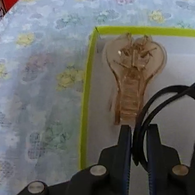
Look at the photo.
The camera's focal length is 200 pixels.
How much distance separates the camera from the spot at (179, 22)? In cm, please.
23.6 cm
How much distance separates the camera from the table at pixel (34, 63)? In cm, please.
20.7 cm
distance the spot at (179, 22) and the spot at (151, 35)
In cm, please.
8.2 cm
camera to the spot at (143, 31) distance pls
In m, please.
0.183 m
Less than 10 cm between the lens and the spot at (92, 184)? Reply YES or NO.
YES
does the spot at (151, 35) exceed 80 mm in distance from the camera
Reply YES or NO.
YES
